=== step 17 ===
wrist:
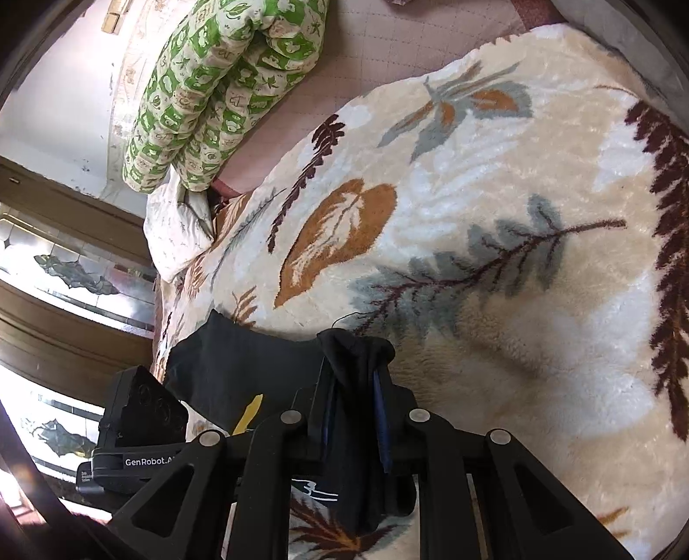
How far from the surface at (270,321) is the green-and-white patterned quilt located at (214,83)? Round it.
30cm

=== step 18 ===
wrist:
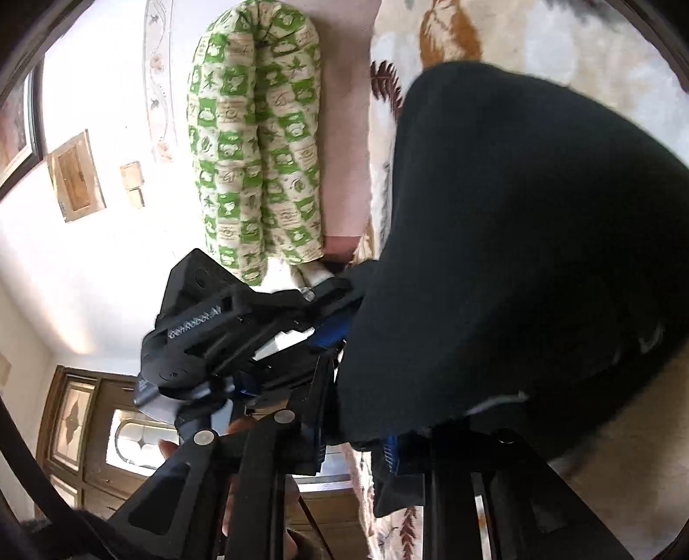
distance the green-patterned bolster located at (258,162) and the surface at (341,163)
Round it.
14cm

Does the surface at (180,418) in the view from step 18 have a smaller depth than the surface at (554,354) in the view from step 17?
No

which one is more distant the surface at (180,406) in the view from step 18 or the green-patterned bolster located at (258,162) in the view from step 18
The green-patterned bolster located at (258,162) in the view from step 18

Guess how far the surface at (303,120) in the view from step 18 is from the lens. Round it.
32cm

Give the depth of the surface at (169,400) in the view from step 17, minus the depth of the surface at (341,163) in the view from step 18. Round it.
-23cm

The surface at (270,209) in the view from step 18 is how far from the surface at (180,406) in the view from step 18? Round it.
35cm

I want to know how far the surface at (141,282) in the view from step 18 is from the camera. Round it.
90cm

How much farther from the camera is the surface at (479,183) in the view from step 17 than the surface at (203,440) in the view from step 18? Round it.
9cm

